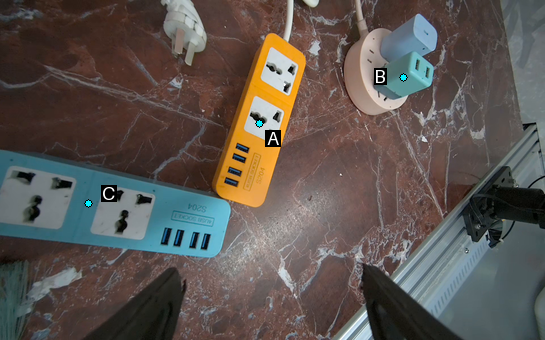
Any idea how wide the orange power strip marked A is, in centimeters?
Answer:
5.2 cm
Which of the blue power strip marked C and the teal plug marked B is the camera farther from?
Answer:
the teal plug
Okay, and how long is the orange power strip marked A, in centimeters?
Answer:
15.8 cm
